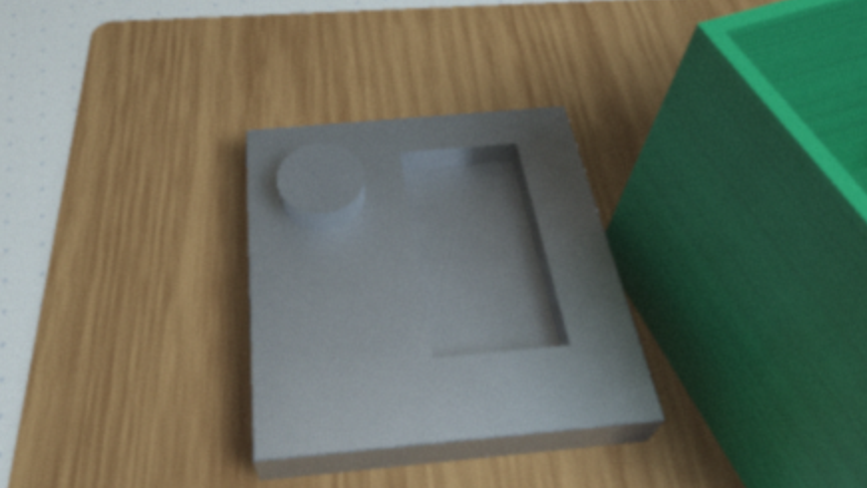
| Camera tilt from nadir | 32° |
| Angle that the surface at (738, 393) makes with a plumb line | 0° |
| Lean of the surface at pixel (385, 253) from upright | 90° |
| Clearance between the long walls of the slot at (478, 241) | 5.4 centimeters |
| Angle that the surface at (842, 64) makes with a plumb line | 0° |
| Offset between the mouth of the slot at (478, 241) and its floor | 1.3 centimeters |
